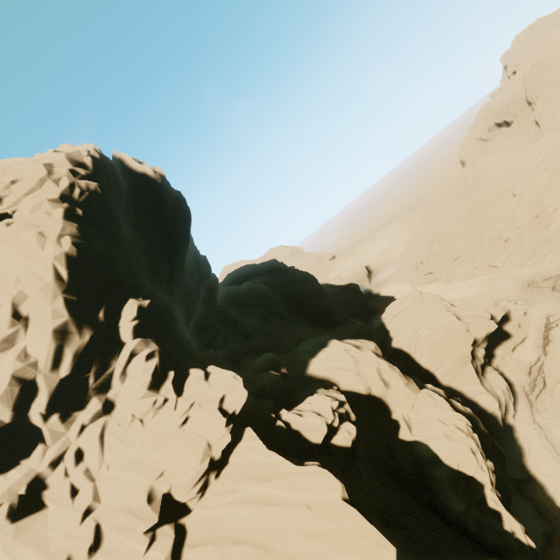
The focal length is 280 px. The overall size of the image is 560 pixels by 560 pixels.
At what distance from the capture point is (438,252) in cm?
5306

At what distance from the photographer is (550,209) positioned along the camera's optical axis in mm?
41438

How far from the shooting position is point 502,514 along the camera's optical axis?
51.6 feet

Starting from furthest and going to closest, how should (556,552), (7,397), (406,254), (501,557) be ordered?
(406,254), (556,552), (501,557), (7,397)

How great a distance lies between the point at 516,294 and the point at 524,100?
3987 centimetres

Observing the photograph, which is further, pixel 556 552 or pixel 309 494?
pixel 556 552

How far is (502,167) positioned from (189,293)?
181 feet

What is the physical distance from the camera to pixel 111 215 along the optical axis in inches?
688

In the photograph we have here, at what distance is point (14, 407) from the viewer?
12484 mm

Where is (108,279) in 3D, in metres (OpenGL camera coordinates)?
(-8.98, 0.02, -14.62)

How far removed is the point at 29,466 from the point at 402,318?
34.5m

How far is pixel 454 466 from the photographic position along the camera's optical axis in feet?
56.4

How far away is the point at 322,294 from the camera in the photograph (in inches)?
1790

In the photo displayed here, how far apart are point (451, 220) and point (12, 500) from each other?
206 ft

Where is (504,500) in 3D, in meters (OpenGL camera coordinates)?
(13.99, -13.72, -17.45)

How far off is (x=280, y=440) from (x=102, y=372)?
32.5 ft

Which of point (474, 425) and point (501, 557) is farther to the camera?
point (474, 425)

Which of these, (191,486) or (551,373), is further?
(551,373)

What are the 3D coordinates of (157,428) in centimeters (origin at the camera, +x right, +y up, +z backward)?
(-618, -746, -1409)

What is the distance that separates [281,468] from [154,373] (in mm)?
7947

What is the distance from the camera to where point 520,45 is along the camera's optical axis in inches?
2271

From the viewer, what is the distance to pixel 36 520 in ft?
40.7

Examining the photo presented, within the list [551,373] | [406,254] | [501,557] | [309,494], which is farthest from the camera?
[406,254]
